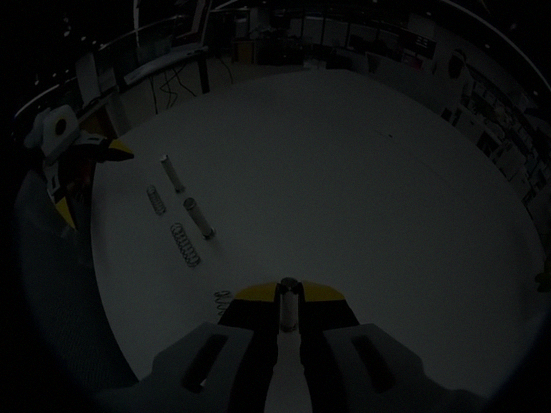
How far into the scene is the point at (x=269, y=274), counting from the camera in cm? 16.7 cm.
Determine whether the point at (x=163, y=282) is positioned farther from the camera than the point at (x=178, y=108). No.
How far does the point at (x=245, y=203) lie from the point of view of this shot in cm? 21.7 cm.
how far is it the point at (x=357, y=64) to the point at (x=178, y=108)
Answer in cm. 394.9 cm.
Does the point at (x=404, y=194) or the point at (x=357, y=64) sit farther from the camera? The point at (x=357, y=64).
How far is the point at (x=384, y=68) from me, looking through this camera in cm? 73.9 cm.
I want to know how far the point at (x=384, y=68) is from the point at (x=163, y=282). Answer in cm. 130.5 cm.
